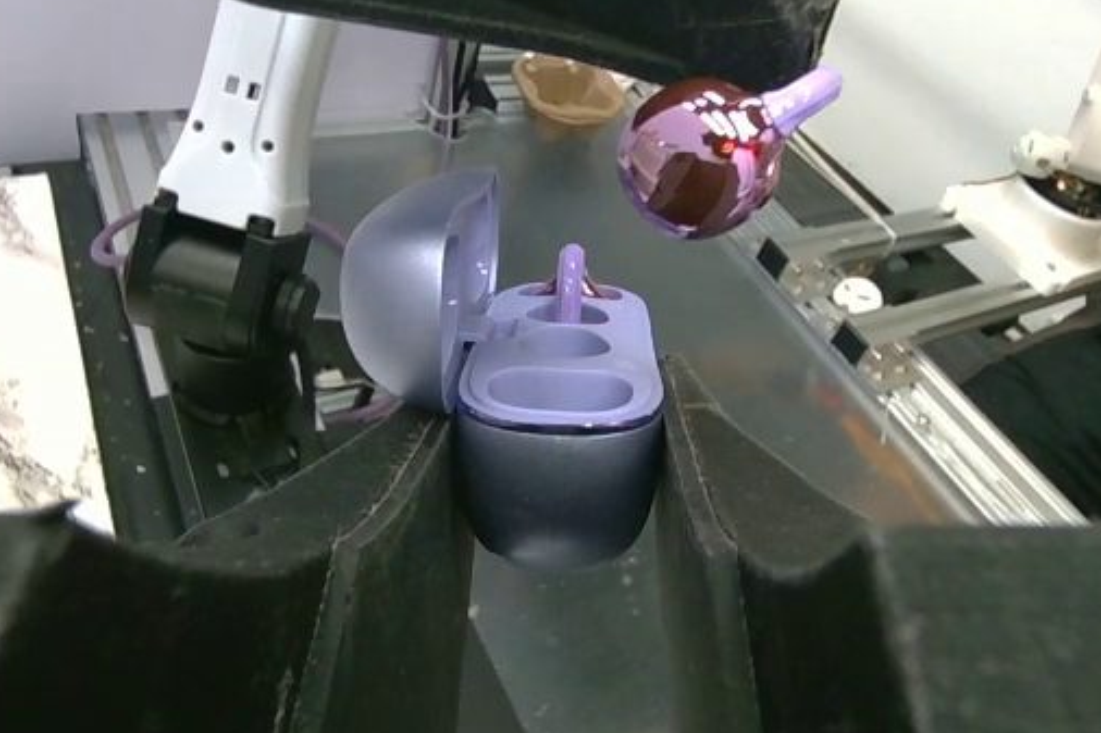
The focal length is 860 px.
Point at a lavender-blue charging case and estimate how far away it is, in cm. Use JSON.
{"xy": [551, 399], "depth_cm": 10.9}
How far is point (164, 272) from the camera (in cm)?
41.3
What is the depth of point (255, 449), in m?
0.494
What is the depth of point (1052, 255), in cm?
85.4
